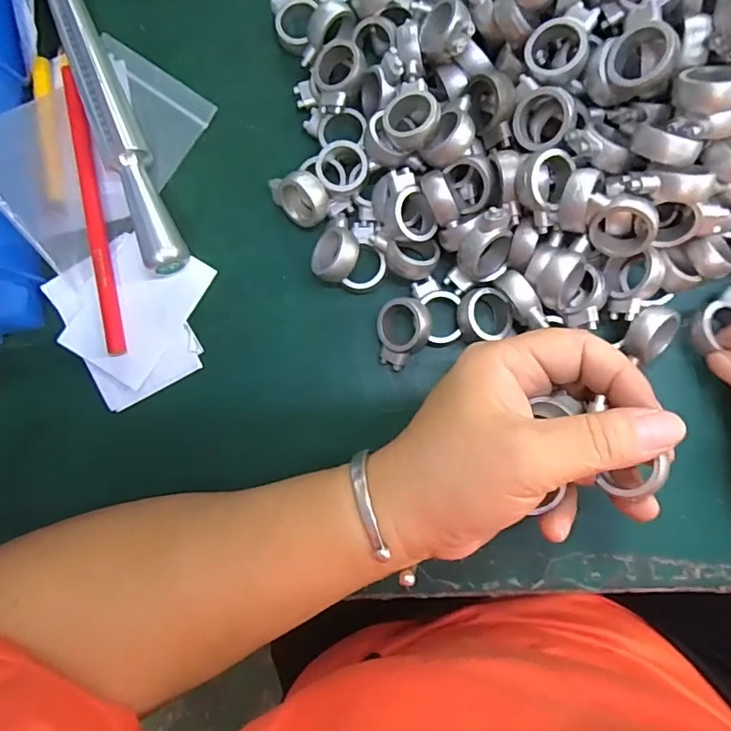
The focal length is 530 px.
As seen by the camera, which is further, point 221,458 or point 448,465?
point 221,458

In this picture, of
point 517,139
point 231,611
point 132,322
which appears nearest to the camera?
point 231,611

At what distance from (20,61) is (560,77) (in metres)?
0.279

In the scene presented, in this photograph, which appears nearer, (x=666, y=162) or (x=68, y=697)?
(x=68, y=697)

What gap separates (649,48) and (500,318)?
0.128 meters

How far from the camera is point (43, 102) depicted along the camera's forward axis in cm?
27.9

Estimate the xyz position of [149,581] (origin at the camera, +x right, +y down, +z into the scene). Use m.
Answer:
(-0.083, 0.083, 0.202)

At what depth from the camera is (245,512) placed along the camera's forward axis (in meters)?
0.206

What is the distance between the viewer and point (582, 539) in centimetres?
25.0

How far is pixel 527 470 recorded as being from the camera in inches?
6.90

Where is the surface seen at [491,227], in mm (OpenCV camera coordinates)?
(56, -61, 234)

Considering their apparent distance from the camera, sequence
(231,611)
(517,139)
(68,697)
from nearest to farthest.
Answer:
(68,697) < (231,611) < (517,139)

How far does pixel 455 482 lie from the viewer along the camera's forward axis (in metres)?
0.180

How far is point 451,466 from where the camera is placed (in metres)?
0.182

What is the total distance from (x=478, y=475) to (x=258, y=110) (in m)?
0.221

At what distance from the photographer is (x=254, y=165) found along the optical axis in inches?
10.94

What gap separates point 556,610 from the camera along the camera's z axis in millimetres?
330

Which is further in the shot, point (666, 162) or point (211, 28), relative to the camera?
point (211, 28)

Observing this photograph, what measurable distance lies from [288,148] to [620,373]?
196 mm

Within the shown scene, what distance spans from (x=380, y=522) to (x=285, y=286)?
0.441 feet

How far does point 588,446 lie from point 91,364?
23.7 centimetres

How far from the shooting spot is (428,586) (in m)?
0.256

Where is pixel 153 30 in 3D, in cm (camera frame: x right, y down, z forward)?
(-11.5, -18.2, 28.6)
